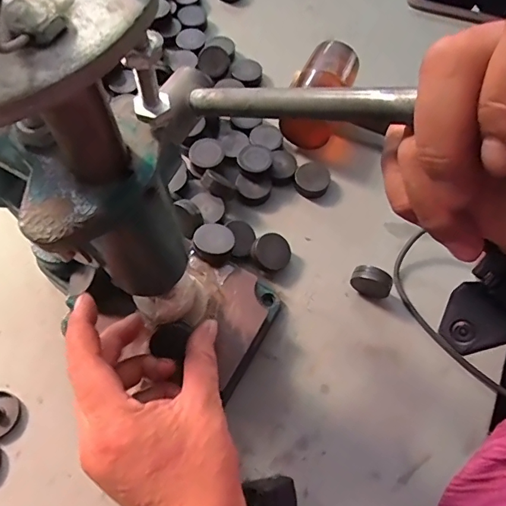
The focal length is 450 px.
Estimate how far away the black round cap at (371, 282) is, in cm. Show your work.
Opposite edges: (349, 282), (392, 282)
Real size ≈ 3.6 cm
Size in the image = 392 − 349 = 43 px
Depth = focal length × real size / size in the image = 450 × 3.6 / 43 = 37.7 cm
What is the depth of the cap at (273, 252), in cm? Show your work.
Opposite edges: (250, 252), (291, 252)
Real size ≈ 3.6 cm
Size in the image = 291 − 250 = 41 px
Depth = focal length × real size / size in the image = 450 × 3.6 / 41 = 39.5 cm
